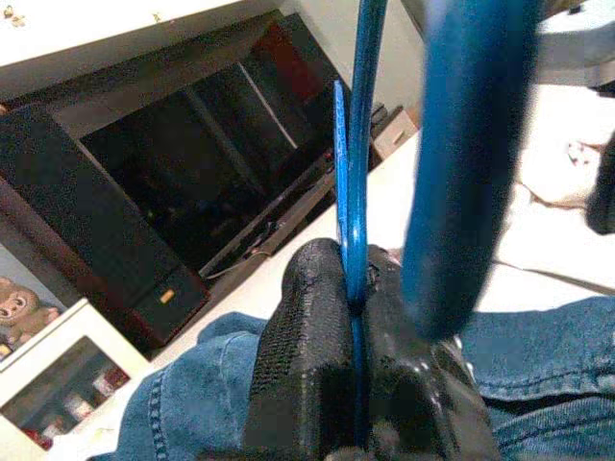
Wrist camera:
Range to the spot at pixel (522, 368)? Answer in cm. I'd say 18.7 cm.
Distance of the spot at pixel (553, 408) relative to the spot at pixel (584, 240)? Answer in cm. About 12.6 cm.
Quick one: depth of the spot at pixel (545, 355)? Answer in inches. The depth is 7.0 in.
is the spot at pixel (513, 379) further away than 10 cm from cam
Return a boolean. true
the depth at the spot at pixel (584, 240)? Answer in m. Looks like 0.237 m.
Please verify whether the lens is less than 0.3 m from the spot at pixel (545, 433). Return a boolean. true
